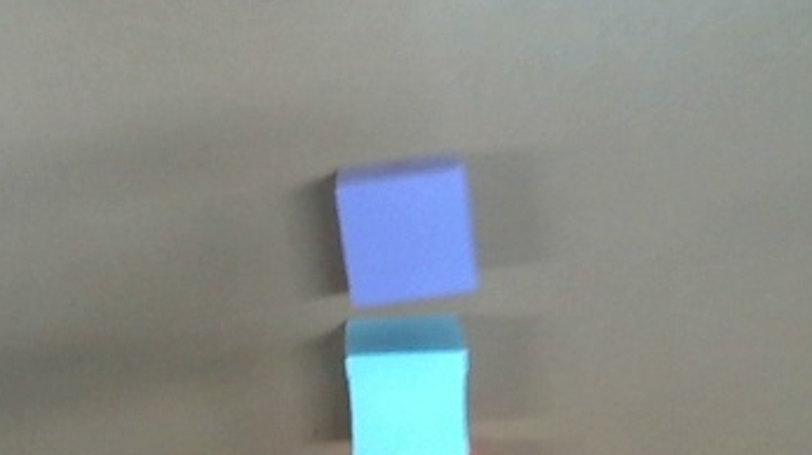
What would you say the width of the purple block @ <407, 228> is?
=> roughly 6 cm
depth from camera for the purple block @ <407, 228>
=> roughly 43 cm
